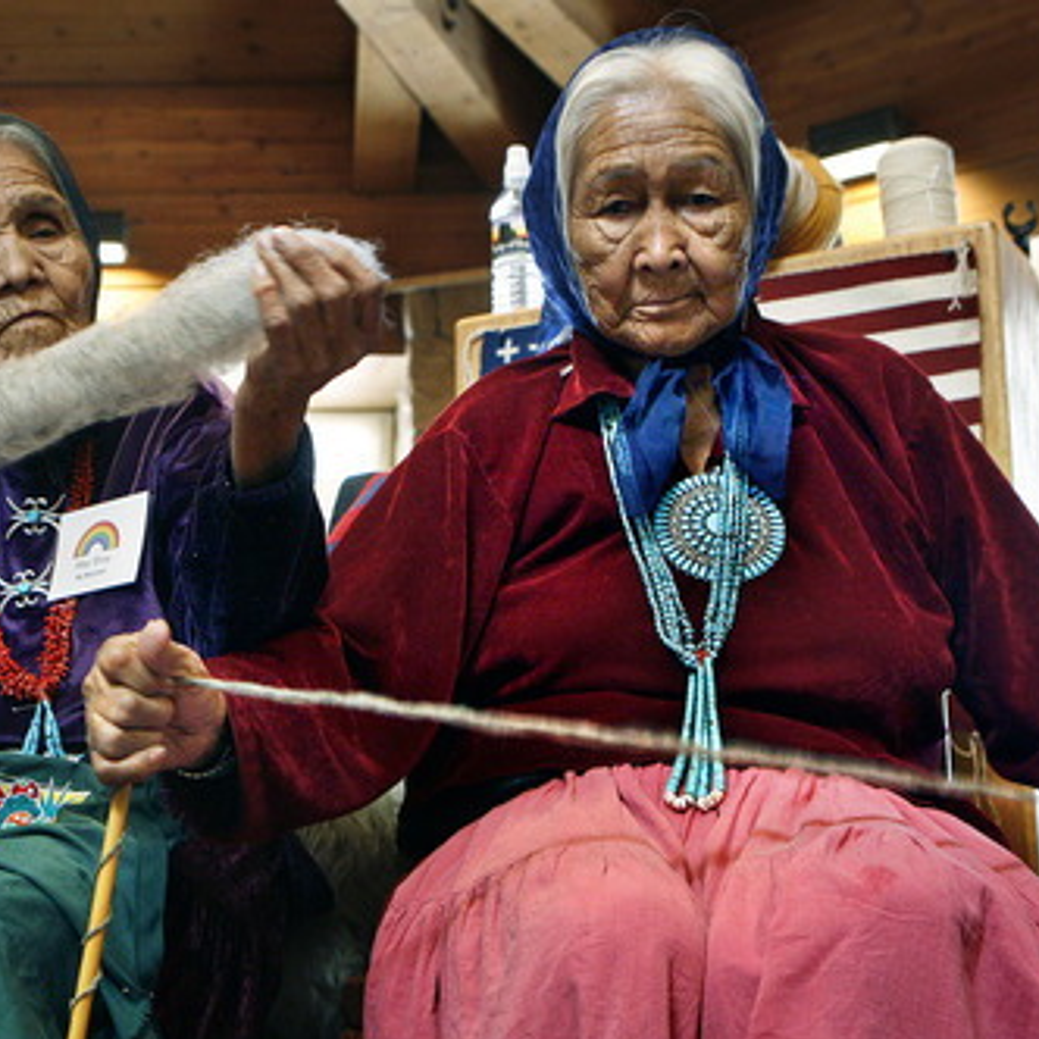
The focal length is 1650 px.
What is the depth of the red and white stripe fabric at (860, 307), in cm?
250.2
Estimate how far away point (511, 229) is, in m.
2.979
